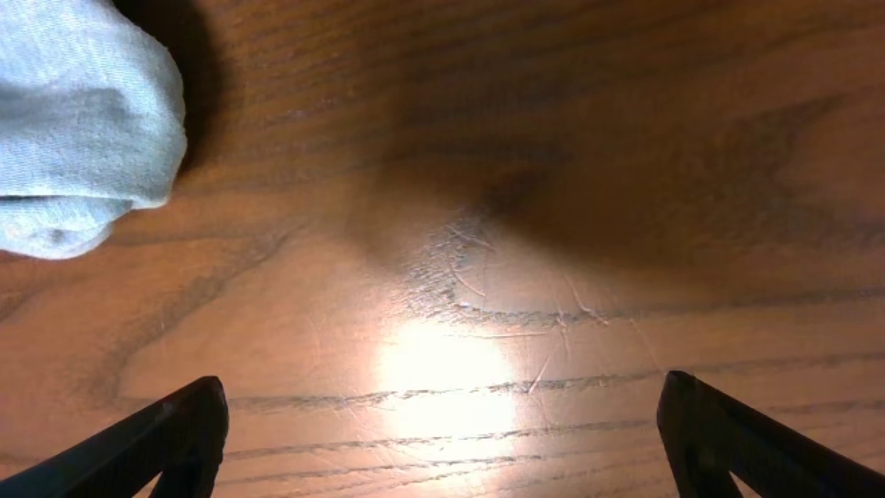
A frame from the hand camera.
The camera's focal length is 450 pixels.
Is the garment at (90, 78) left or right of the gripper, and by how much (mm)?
left: 99

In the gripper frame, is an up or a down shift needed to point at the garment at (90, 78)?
up

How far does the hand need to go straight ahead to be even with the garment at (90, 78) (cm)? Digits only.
6

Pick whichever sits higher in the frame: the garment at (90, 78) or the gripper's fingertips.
the garment at (90, 78)

